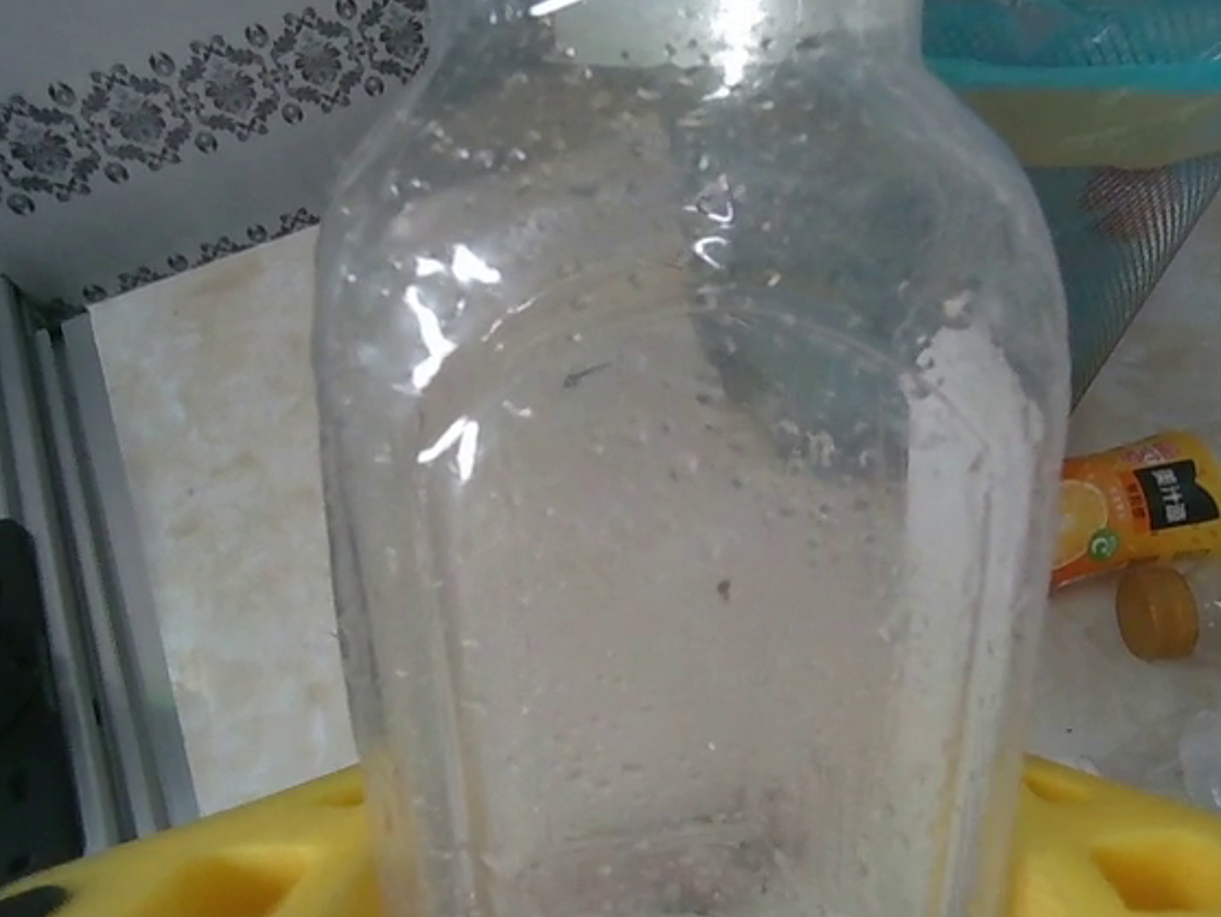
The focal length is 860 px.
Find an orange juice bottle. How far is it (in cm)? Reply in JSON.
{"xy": [1171, 495], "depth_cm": 38.0}
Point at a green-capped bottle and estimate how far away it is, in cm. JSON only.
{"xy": [690, 342], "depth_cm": 6.7}
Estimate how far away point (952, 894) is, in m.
0.068
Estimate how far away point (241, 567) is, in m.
0.440
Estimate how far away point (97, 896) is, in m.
0.063
